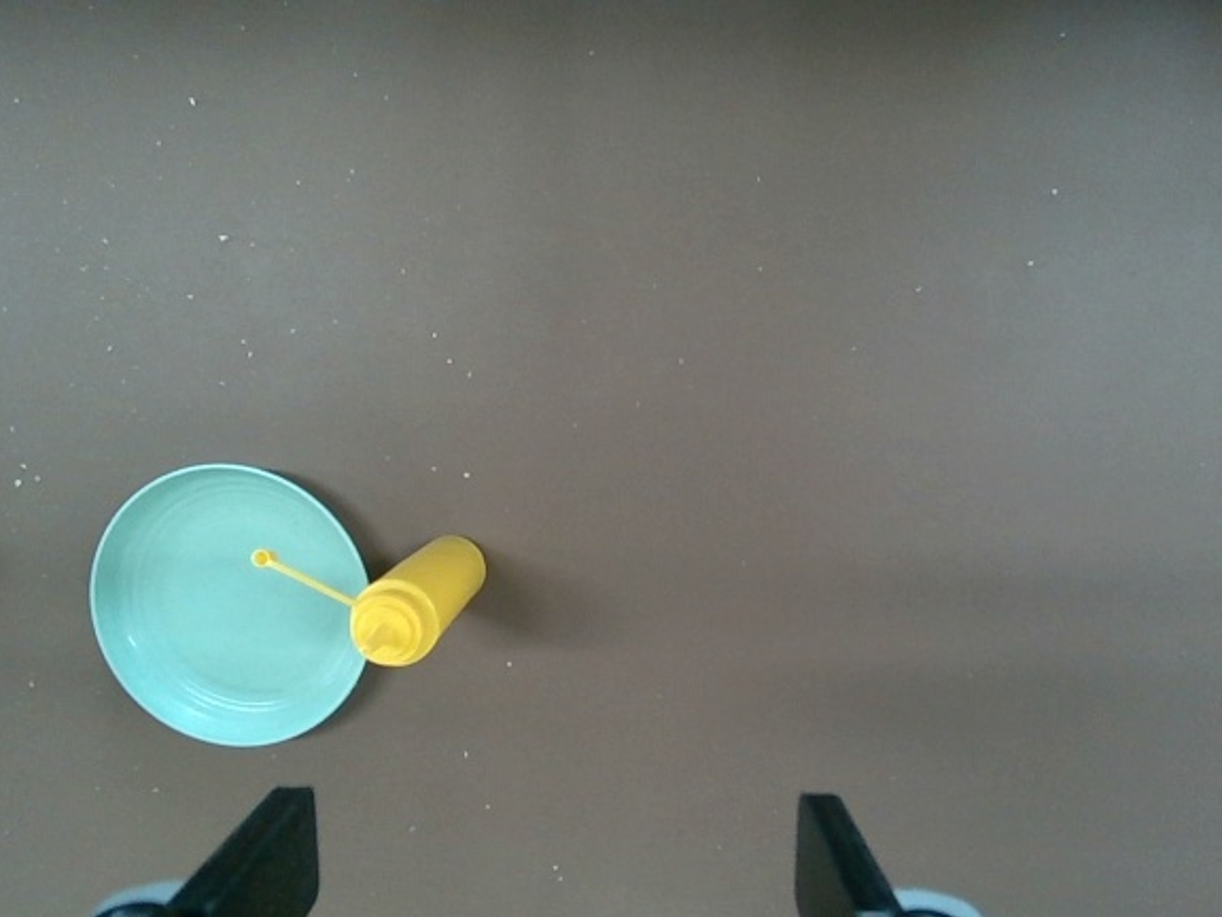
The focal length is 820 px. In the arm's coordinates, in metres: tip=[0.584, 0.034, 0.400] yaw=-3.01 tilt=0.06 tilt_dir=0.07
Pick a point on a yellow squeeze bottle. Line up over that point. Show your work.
Yellow squeeze bottle: pixel (404, 610)
Spot straight below the gripper: (630, 534)
Gap right in the image ≈ -0.112 m
Gap up in the image ≈ -0.018 m
Image right, in the arm's axes = (cos(yaw), sin(yaw)) = (cos(-3.01), sin(-3.01)) = (-0.991, -0.131)
Image up, in the arm's axes = (-sin(yaw), cos(yaw)) = (0.131, -0.991)
Move = gap right · image right + gap up · image up = -0.112 · (-0.991, -0.131) + (-0.018) · (0.131, -0.991) = (0.109, 0.033) m
Goal = tip + move = (0.584, 0.034) + (0.109, 0.033) = (0.693, 0.067) m
Length of the move = √(0.109² + 0.033²) = 0.114 m
Lined up before the move (within 0.02 m)? 0.114 ≥ 0.02, so no
